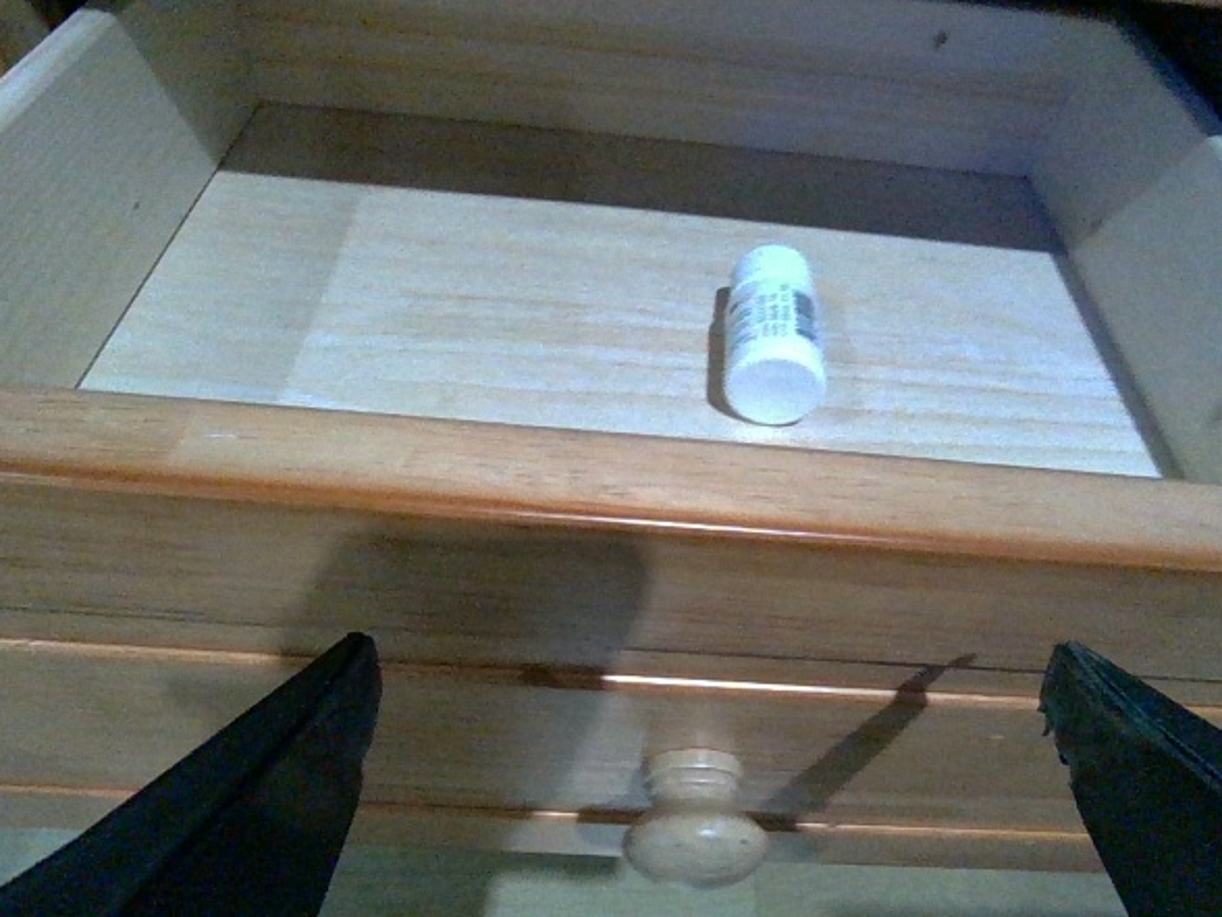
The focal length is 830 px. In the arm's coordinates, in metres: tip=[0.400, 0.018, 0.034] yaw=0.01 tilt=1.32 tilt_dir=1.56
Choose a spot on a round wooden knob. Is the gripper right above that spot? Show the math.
Round wooden knob: at (697, 814)
Going straight down, the gripper lands at: (648, 849)
Gap right in the picture ~ 0.008 m
Gap up in the picture ~ 0.005 m
Picture right, in the arm's axes = (cos(yaw), sin(yaw)) = (cos(0.01), sin(0.01)) = (1.000, 0.010)
Picture up, in the arm's axes = (-sin(yaw), cos(yaw)) = (-0.010, 1.000)
Move = gap right * picture right + gap up * picture up = 0.008 * (1.000, 0.010) + 0.005 * (-0.010, 1.000) = (0.008, 0.005) m
New position = tip + move = (0.400, 0.018) + (0.008, 0.005) = (0.408, 0.023) m
Distance to move = sqrt(0.008**2 + 0.005**2) = 0.009 m
Lined up (within 0.02 m)? 0.009 < 0.02, so yes
